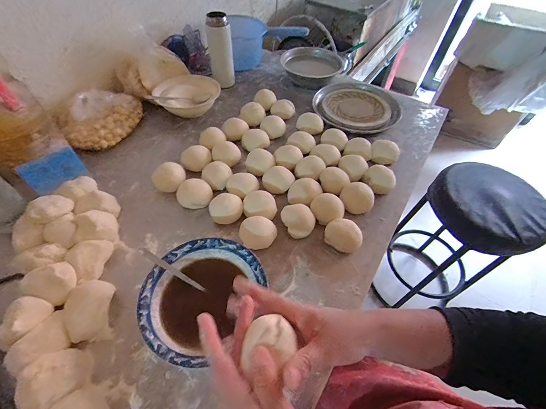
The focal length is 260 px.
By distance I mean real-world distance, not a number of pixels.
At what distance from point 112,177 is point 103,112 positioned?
192 mm

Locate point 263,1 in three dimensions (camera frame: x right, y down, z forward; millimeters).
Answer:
(-36, -783, 1022)

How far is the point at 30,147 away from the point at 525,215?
47.91 inches

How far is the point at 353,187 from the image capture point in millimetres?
518

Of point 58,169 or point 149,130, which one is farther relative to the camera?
point 149,130

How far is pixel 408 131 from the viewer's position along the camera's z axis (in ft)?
2.264

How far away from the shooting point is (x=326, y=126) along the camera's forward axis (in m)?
0.671

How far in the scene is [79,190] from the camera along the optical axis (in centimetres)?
50.5

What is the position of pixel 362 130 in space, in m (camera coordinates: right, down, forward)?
(0.225, -0.186, 0.667)

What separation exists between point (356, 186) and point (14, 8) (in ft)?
2.443

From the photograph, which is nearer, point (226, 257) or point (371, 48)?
point (226, 257)

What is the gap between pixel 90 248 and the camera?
42.9cm

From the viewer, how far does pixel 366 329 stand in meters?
0.272

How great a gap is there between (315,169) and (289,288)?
25.0 cm

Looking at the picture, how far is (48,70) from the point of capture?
585 mm

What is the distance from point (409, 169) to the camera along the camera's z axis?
0.601 metres

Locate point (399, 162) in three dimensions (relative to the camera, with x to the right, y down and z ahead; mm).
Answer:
(287, -94, 599)

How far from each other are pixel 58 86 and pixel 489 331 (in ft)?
2.982

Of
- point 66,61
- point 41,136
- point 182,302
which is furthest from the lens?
point 66,61

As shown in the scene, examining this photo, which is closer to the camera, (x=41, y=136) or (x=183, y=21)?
(x=41, y=136)

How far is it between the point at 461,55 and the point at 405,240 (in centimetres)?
129.7

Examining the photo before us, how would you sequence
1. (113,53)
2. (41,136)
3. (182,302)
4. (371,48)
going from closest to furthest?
(182,302) < (41,136) < (113,53) < (371,48)

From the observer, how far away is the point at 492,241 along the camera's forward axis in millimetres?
733
